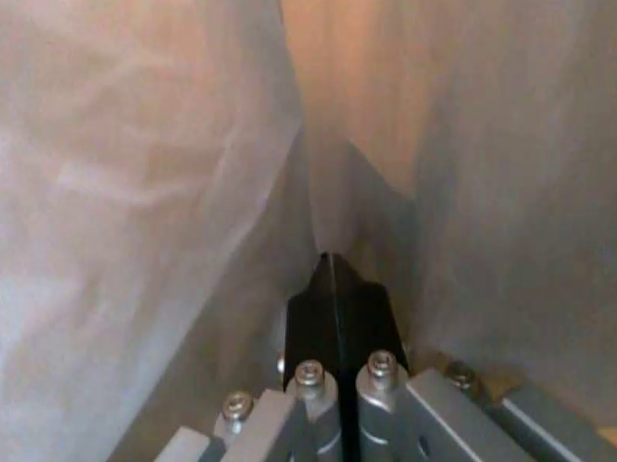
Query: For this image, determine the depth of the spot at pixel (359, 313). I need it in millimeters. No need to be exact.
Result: 105 millimetres
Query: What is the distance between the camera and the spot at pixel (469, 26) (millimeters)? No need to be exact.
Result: 112 millimetres
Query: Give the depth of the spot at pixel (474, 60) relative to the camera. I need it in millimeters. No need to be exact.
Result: 113 millimetres
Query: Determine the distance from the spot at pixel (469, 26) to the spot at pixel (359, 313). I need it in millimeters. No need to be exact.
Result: 72 millimetres
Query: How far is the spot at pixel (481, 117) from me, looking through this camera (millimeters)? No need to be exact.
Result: 114 millimetres
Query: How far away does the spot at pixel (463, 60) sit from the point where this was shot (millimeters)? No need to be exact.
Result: 114 millimetres
